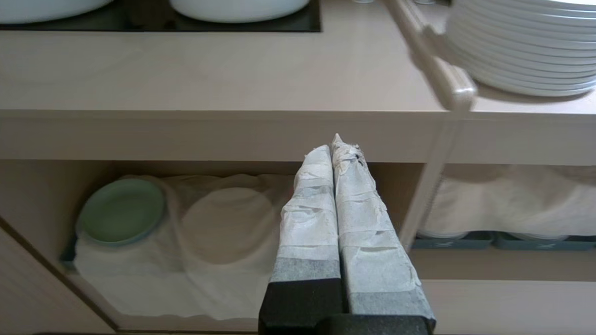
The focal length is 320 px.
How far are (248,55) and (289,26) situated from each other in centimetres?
13.4

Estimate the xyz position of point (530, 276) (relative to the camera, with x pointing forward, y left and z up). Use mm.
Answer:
(777, -577, -271)

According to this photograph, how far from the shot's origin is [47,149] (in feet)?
1.61

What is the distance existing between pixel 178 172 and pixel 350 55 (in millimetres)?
648

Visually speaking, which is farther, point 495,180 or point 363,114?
point 495,180

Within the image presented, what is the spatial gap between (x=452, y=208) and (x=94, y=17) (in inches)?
33.88

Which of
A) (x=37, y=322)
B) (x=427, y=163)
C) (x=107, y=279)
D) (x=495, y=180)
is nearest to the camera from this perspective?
(x=427, y=163)

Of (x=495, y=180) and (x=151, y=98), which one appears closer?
(x=151, y=98)

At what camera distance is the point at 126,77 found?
494 mm

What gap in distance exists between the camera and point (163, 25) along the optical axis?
0.64 m

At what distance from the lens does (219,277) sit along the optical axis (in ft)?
2.42

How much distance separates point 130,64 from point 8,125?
0.18 m

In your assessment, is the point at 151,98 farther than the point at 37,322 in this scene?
No

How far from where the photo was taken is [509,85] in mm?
437

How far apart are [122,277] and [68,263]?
0.429 feet

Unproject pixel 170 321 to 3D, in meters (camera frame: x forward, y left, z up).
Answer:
(0.965, 0.379, -0.462)

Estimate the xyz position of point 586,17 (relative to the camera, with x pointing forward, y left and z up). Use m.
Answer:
(0.362, -0.331, 0.172)

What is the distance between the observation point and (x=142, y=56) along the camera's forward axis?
21.47 inches

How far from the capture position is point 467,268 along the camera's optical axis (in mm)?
782

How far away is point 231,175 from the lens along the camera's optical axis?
3.145ft

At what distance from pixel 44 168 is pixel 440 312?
3.411 feet

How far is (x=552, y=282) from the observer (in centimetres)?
77.6

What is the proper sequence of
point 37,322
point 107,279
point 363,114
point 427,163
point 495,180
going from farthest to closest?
point 37,322, point 107,279, point 495,180, point 427,163, point 363,114
